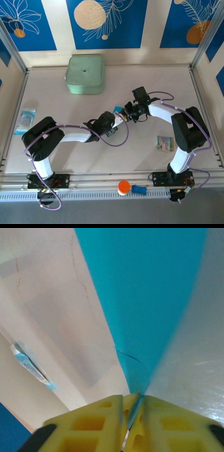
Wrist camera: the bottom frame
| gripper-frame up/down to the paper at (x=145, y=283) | up by 1.9 in |
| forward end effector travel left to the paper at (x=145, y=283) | 1.8 in |
